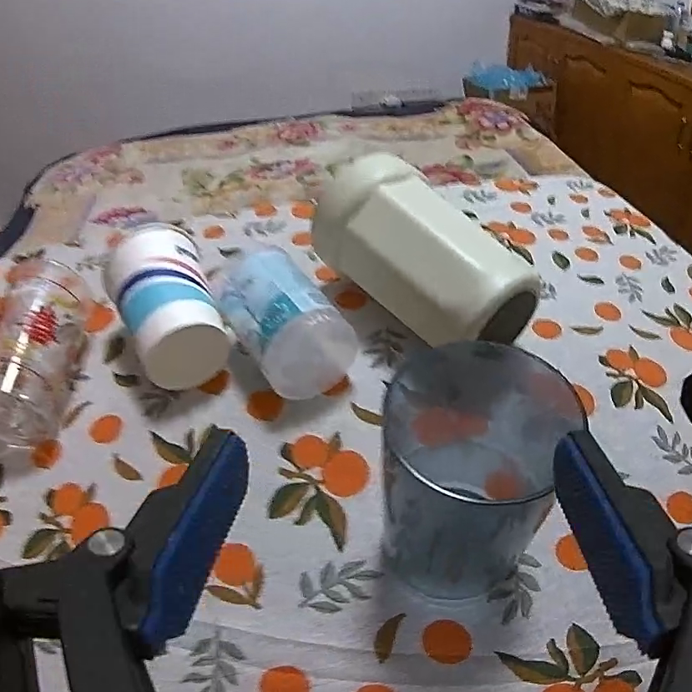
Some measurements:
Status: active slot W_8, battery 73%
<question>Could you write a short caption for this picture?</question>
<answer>A gripper reaches around a clear tumbler on a patterned cloth, with other containers lying behind it.</answer>
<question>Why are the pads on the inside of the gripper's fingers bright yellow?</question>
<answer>They aren't yellow; the pads on the gripper's fingers are blue.</answer>
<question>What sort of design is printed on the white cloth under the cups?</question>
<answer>oranges and leaves</answer>
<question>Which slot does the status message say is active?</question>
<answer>The active slot is W_8.</answer>
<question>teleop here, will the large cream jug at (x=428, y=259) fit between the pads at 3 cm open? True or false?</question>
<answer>false</answer>
